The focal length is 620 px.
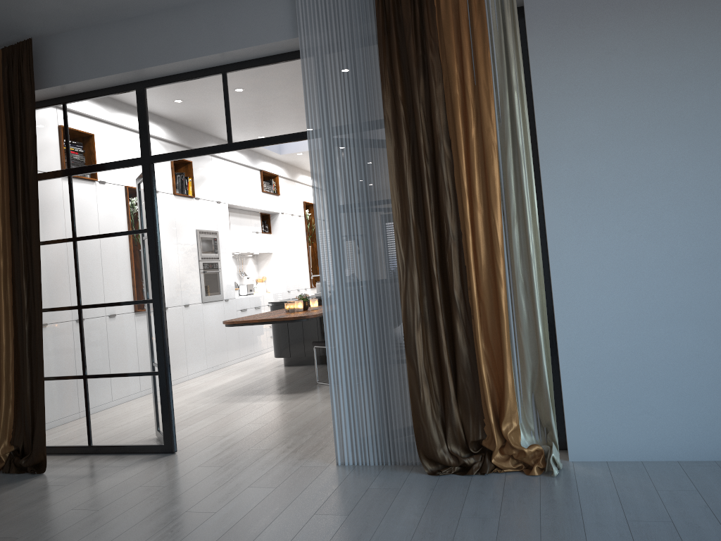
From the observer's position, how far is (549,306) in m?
3.77

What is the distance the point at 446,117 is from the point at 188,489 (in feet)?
8.69

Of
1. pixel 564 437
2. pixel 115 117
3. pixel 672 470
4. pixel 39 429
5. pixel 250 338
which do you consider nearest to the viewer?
pixel 672 470

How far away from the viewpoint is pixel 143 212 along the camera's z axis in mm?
4554

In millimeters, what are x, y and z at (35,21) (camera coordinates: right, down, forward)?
(-2219, -1588, 4263)

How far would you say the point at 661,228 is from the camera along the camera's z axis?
3.41 meters

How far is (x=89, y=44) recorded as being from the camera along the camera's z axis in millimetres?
4424

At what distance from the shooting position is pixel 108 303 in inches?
182

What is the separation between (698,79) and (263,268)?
29.3 feet

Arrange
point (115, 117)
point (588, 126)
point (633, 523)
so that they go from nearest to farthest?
point (633, 523) < point (588, 126) < point (115, 117)

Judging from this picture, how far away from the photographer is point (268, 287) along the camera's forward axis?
37.5 ft

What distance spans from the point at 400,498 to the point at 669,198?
7.07ft

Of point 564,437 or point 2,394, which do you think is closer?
point 564,437

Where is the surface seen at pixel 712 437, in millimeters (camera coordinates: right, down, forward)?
(1883, 977, 3335)

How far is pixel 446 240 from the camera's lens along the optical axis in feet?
11.8

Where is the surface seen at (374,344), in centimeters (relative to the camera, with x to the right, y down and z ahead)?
(9, 55, 381)

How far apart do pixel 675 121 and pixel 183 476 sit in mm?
3557

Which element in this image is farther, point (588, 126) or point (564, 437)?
point (564, 437)

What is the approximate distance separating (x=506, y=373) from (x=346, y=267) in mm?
1138

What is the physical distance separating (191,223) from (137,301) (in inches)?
157

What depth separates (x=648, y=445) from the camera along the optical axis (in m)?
3.42

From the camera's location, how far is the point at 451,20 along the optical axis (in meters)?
3.63

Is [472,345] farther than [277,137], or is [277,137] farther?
[277,137]
